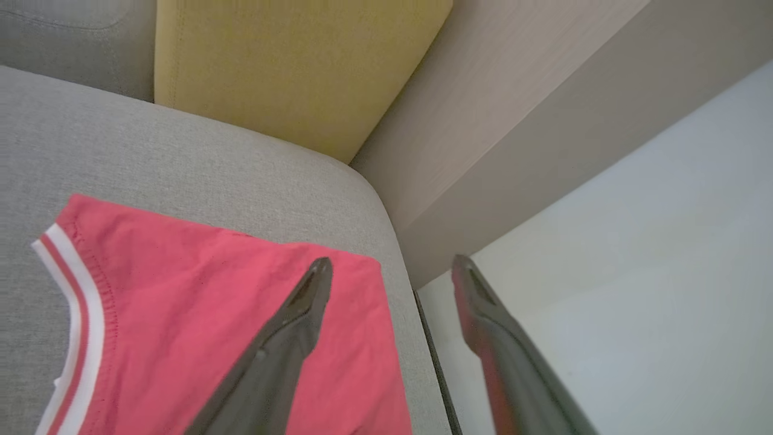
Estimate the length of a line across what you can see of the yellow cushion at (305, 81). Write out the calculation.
Actual size ≈ 32.9 cm
Endpoints: (154, 81), (406, 81)
Size in the image = 406 − 154 = 252 px
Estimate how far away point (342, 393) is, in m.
0.205
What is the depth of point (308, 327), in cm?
8.4
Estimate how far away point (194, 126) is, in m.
0.310
